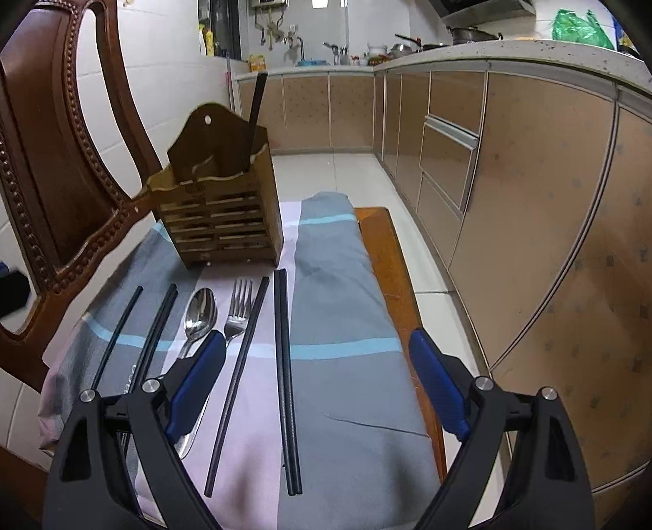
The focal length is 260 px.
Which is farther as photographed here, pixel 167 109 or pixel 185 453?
pixel 167 109

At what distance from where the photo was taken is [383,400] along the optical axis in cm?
17.4

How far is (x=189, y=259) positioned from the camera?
0.314 meters

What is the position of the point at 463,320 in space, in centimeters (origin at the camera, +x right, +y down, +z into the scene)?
(43.9, 17.8, 72.3)

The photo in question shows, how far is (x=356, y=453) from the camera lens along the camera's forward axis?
0.143 meters

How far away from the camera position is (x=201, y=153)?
27.3 cm

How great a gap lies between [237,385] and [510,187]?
63.2cm

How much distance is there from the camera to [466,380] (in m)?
0.074

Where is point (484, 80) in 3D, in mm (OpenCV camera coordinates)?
(415, -476, 439)

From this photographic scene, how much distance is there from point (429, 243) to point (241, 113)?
1847 mm

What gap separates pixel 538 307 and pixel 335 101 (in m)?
2.048

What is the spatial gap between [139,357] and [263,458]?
0.578 feet

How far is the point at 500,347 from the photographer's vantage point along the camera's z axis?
0.507 meters

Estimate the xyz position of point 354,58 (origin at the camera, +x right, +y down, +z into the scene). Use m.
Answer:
(0.252, -1.736, 1.635)

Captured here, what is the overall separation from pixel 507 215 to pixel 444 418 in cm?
59.3

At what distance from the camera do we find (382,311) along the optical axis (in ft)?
0.798

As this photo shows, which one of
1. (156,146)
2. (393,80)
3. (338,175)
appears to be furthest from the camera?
(338,175)

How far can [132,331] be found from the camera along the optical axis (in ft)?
0.783

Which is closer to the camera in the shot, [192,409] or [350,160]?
[192,409]

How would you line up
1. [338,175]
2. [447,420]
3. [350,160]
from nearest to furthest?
1. [447,420]
2. [338,175]
3. [350,160]

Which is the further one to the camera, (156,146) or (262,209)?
(156,146)

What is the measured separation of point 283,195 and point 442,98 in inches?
42.69

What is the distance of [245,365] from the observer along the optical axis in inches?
8.30
